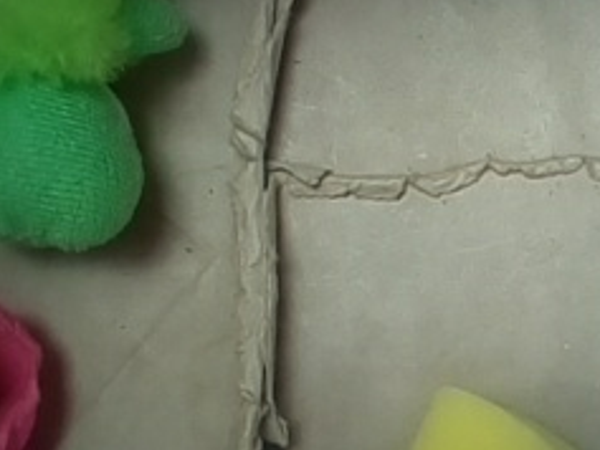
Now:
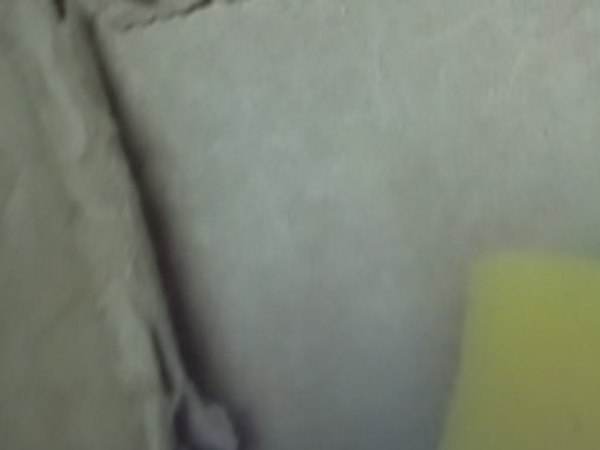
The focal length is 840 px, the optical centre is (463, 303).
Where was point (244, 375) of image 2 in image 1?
[302, 406]
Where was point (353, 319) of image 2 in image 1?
[372, 393]
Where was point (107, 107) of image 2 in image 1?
[275, 238]
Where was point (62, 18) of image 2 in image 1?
[265, 188]
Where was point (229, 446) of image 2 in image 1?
[283, 442]
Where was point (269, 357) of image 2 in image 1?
[319, 400]
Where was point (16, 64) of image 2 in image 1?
[233, 201]
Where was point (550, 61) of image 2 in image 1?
[527, 281]
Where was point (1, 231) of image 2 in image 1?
[196, 287]
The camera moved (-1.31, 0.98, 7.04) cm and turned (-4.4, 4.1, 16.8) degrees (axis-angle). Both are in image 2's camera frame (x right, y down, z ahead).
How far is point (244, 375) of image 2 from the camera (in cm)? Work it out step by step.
Match in image 1: (302, 406)
Lens distortion: small
With the camera's turn undone = (302, 406) rotated by (4.4, -4.1, -16.8) degrees = (269, 394)
Disparity in x = 269 - 244 = 25 px
Pixels from centre = 269 - 463 = -194 px
Depth = (focal length * move right - pixels from centre * move ahead) / disparity = (840 * (-1.31) - (-194) * 7.04) / 25 = (-1100.4 - (-1365.76)) / 25 = 265.36 / 25 = 10.6 cm
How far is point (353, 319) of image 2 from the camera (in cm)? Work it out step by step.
Match in image 1: (372, 393)
Lens distortion: small
With the camera's turn undone = (372, 393) rotated by (4.4, -4.1, -16.8) degrees = (333, 361)
Disparity in y = 361 - 319 = 42 px
Pixels from centre = 361 - 303 = 58 px
Depth = (focal length * move down - pixels from centre * move ahead) / disparity = (840 * 0.98 - 58 * 7.04) / 42 = (823.2 - 408.32) / 42 = 414.88 / 42 = 9.9 cm
